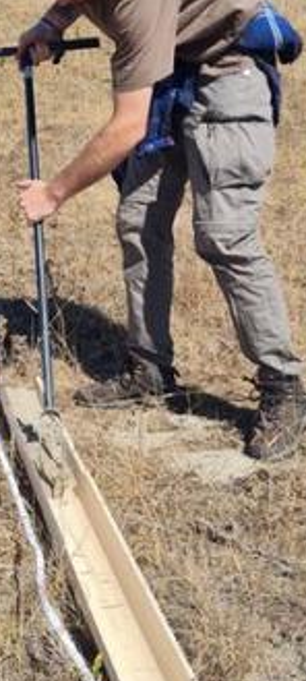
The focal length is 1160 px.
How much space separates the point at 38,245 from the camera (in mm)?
4110

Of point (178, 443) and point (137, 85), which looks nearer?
point (137, 85)

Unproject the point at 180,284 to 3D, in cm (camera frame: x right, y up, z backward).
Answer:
(14, 28, -587)

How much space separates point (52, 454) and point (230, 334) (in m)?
1.74

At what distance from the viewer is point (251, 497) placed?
3968mm

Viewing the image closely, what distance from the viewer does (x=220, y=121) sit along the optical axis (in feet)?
13.2

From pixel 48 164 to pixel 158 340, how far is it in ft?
12.7

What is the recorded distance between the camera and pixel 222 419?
4.57 metres

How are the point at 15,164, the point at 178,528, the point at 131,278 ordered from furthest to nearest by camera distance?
1. the point at 15,164
2. the point at 131,278
3. the point at 178,528

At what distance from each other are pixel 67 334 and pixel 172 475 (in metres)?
1.45

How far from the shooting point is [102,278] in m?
6.06

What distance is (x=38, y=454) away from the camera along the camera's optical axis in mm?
3926

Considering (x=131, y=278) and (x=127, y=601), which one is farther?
(x=131, y=278)

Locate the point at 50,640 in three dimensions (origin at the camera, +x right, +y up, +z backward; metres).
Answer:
(-0.28, -0.83, -3.21)

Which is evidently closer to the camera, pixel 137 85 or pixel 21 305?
pixel 137 85

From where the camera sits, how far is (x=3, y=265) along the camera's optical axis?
6166 millimetres

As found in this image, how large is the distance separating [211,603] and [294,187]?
466cm

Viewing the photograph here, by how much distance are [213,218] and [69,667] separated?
5.40 ft

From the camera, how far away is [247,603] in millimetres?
3426

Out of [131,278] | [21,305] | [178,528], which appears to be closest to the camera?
[178,528]

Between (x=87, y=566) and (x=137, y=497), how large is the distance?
0.50m

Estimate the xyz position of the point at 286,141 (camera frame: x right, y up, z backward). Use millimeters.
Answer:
(1011, 1509, -8837)

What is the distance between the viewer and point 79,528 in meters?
3.64
